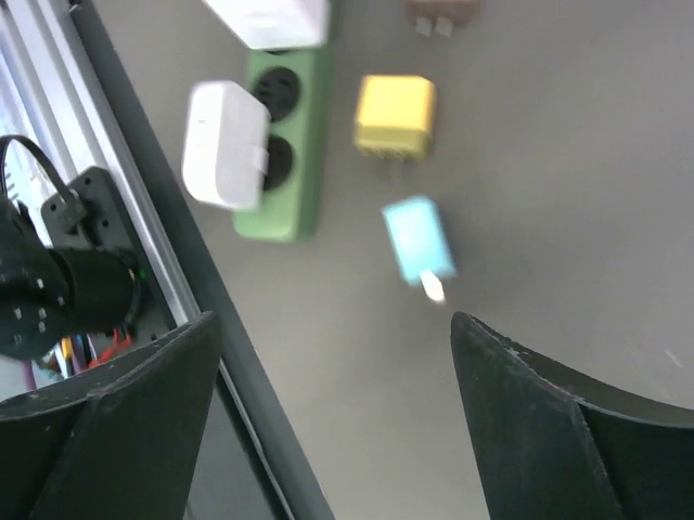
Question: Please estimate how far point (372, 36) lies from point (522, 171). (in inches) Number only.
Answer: 5.4

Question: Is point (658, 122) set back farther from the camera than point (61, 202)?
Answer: Nope.

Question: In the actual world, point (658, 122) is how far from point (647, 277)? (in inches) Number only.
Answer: 3.4

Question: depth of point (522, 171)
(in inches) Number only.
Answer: 10.0

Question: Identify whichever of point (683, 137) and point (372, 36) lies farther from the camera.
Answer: point (372, 36)

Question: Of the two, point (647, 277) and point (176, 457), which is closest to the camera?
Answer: point (176, 457)

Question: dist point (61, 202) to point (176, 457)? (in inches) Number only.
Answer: 12.6

